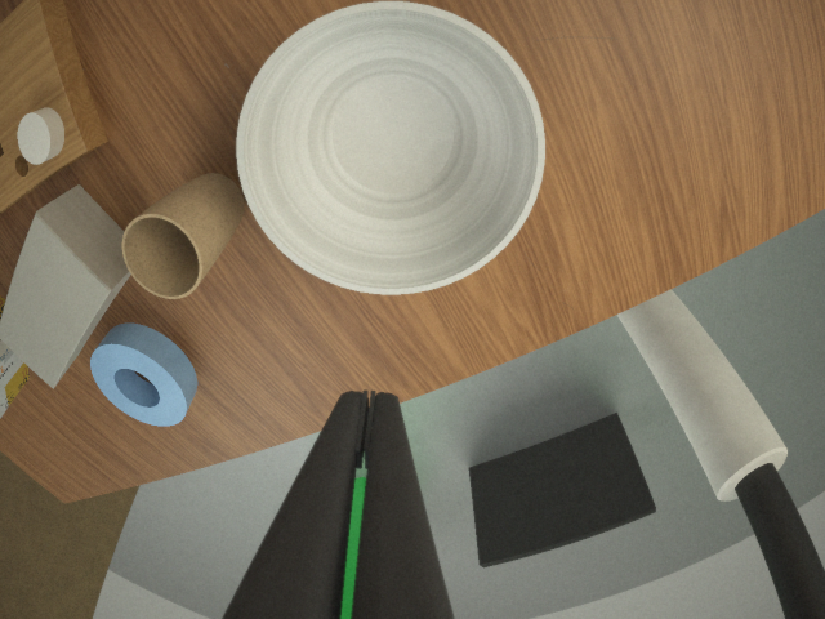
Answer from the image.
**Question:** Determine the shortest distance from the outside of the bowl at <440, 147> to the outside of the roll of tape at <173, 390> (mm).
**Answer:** 120

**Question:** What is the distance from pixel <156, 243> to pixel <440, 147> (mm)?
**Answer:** 116

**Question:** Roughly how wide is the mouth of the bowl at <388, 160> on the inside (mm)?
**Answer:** 88

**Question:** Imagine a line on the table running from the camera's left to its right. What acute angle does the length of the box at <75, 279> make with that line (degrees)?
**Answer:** 37

